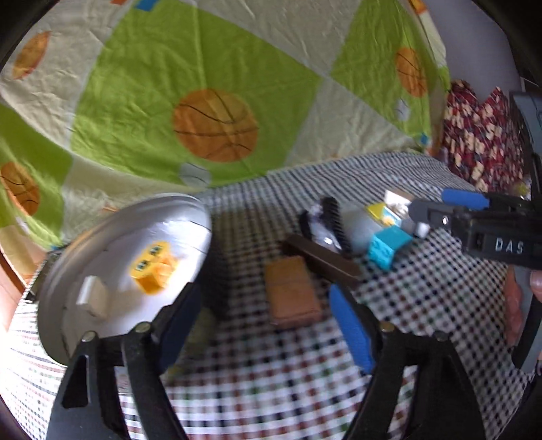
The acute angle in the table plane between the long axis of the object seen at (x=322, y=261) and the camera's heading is 41°.
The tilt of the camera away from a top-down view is 57°.
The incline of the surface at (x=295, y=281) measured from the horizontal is 3°.
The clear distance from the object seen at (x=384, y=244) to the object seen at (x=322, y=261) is 3.4 cm.
